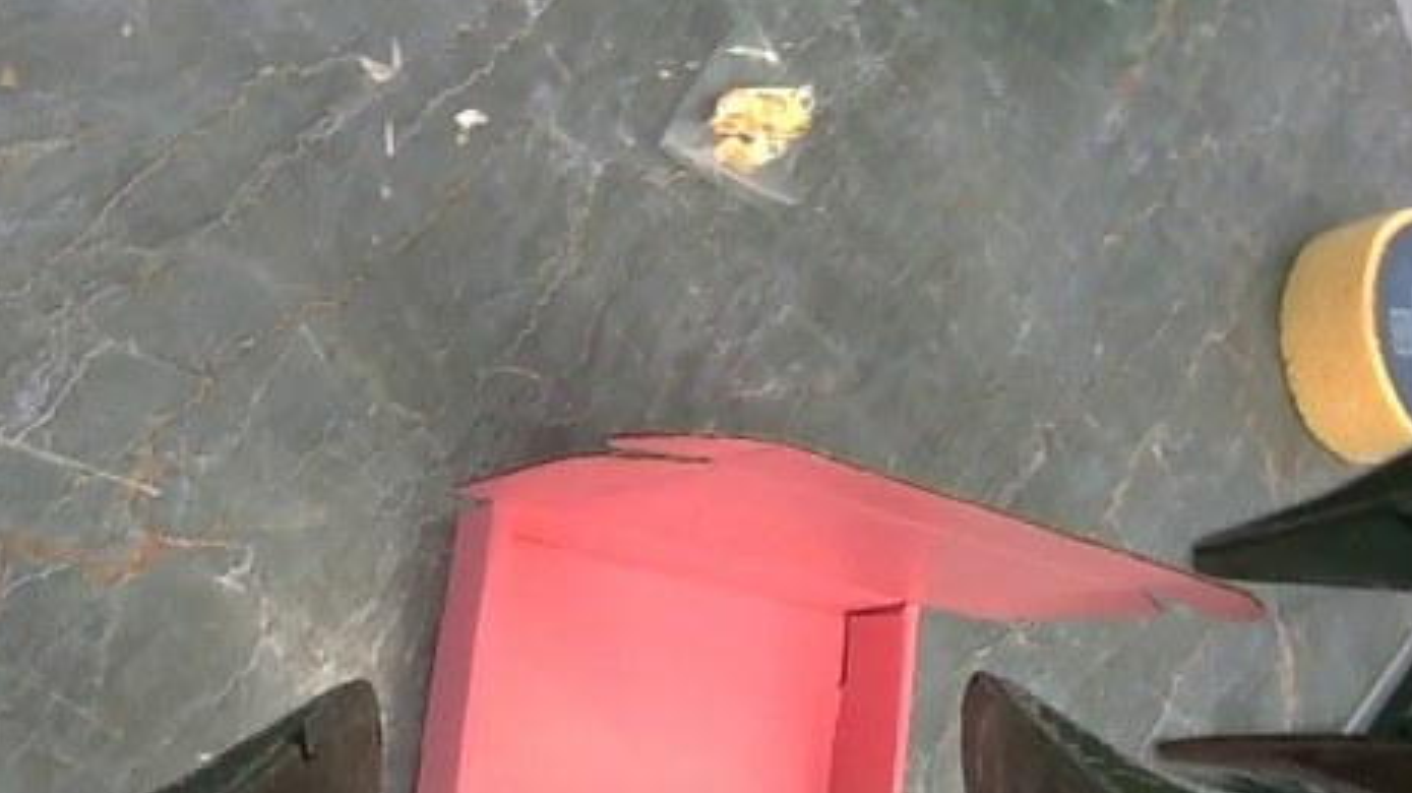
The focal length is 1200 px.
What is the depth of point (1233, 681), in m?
0.454
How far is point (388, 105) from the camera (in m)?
0.290
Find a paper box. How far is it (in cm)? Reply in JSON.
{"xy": [675, 657], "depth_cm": 31.8}
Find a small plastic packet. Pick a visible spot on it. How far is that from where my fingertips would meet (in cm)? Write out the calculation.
Where the fingertips would meet: pixel (664, 708), depth ≈ 14.9 cm
Small plastic packet: pixel (742, 120), depth ≈ 34.0 cm
Forward = object depth − fingertip depth = 34.0 − 14.9 = 19.1 cm
Right of the fingertips ≈ 1.9 cm
Down from the fingertips ≈ -14.2 cm
Straight-line distance = √(forward² + right² + down²) = √(19.1² + 1.9² + (-14.2)²) = 23.9 cm
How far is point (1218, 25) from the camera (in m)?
0.490
